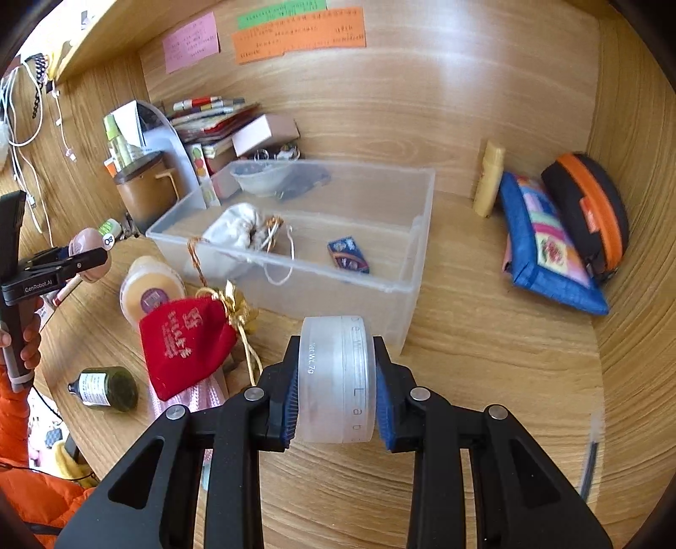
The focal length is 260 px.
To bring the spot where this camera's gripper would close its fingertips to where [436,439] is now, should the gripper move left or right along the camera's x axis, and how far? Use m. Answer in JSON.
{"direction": "right", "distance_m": 0.026}

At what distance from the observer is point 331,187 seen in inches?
11.37

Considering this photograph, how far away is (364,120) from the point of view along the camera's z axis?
0.316 meters

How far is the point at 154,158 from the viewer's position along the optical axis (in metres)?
0.288

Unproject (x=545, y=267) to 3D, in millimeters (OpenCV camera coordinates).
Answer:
(182, -12, 170)

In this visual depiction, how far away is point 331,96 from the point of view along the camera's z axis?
30.3 centimetres

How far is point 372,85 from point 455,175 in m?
0.172

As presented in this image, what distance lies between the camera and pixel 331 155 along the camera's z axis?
0.373 m

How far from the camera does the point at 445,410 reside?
0.066 metres

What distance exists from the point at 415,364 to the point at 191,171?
0.387 meters

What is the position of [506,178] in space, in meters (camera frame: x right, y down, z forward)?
(0.223, -0.132, 0.263)

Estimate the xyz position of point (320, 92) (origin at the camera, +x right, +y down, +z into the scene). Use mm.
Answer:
(-19, -270, 304)

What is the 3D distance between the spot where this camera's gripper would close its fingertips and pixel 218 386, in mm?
84

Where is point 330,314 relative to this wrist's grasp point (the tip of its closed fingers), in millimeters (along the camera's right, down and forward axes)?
(-3, -11, 68)

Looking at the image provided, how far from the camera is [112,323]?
0.232 metres

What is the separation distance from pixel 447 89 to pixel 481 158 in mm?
107

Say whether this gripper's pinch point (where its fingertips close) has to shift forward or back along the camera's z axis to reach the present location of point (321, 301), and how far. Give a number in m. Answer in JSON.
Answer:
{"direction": "forward", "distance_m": 0.056}

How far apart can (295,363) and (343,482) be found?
108mm

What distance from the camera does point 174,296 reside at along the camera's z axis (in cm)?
21.5

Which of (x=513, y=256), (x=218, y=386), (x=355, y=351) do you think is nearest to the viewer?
(x=355, y=351)

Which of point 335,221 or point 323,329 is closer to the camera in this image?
point 323,329

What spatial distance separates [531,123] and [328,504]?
0.445 m

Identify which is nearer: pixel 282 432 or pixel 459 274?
pixel 282 432

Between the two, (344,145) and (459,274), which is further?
(344,145)

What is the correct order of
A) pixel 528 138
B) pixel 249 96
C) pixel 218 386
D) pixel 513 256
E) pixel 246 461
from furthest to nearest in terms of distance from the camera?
pixel 249 96 > pixel 528 138 > pixel 513 256 > pixel 218 386 > pixel 246 461

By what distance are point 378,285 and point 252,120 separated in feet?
1.231

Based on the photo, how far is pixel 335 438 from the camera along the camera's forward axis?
0.091 m
